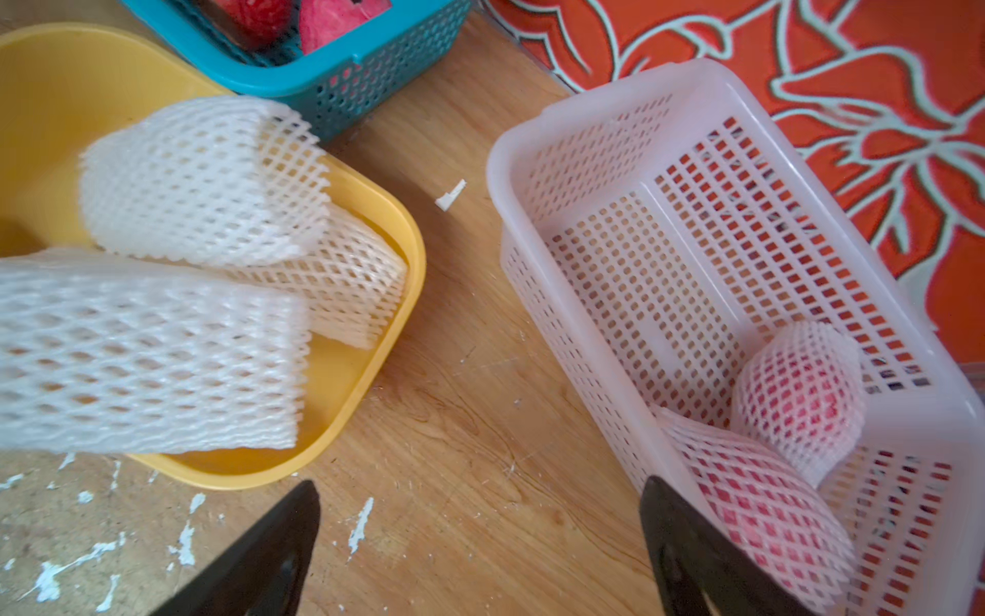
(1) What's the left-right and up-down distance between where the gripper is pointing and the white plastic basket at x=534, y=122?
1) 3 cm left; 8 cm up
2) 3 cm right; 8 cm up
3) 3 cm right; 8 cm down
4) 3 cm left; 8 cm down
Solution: 2)
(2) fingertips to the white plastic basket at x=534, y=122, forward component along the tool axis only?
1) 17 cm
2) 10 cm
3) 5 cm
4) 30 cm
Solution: 1)
